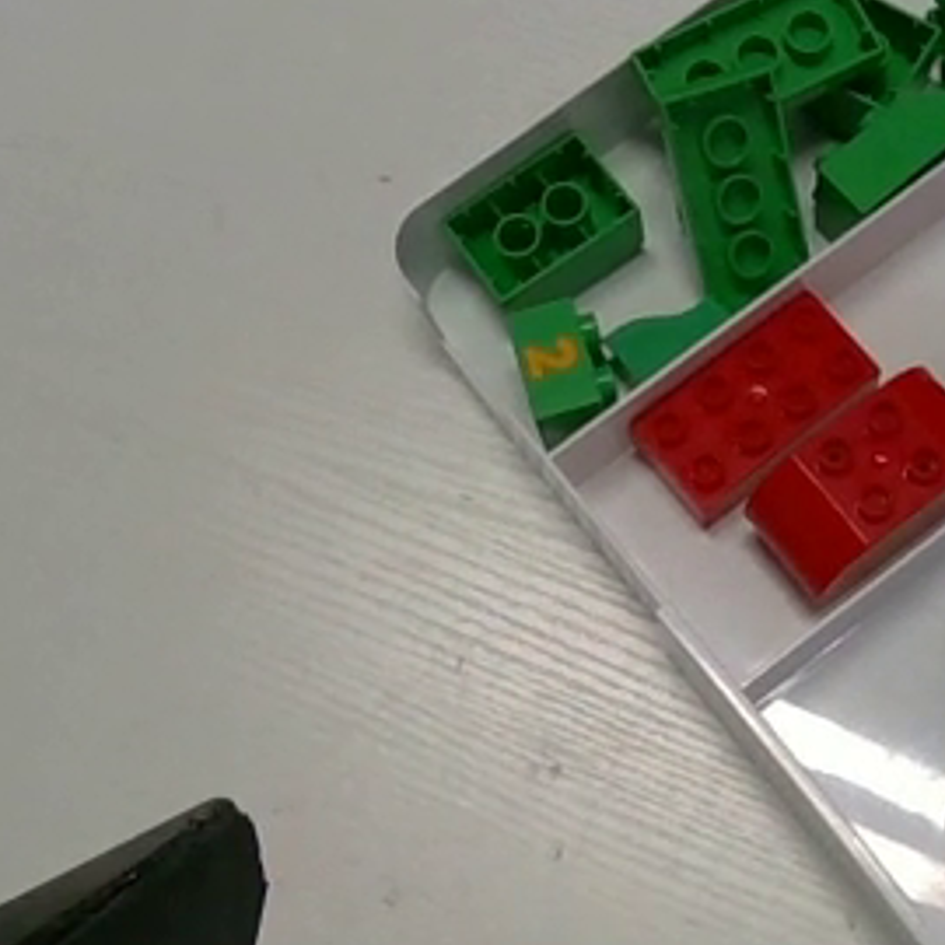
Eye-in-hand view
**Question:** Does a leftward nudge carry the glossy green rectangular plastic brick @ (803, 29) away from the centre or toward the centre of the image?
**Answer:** toward the centre

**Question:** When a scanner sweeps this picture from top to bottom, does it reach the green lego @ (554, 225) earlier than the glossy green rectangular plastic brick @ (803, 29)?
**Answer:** no

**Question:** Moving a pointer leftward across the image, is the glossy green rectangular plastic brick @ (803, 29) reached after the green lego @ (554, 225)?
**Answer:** no

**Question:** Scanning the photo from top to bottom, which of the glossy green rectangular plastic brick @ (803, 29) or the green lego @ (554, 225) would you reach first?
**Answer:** the glossy green rectangular plastic brick

